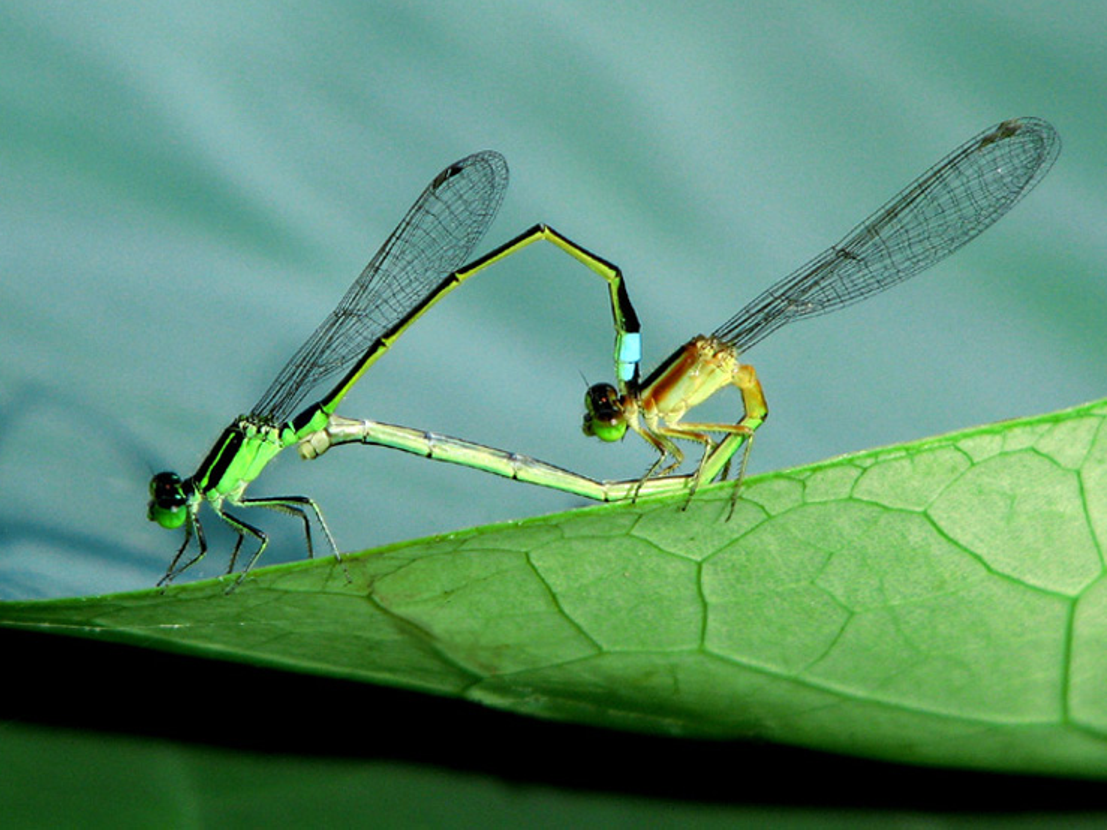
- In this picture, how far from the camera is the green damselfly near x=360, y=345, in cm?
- ~6.6 centimetres
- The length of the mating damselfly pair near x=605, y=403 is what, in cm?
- ~4.0 centimetres
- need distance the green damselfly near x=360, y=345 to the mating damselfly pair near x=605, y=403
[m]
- ~0.012 metres
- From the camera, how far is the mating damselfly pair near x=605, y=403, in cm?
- ~6.1 centimetres
